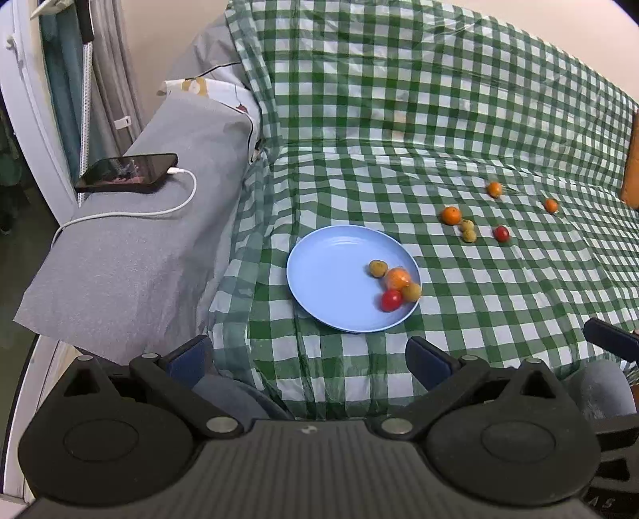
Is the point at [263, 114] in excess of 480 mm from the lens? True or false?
True.
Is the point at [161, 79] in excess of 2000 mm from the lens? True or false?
False.
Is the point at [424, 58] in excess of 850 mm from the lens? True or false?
False.
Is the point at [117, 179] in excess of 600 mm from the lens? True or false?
False.
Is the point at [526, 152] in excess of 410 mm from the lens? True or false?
True.
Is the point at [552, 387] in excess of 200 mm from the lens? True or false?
False.
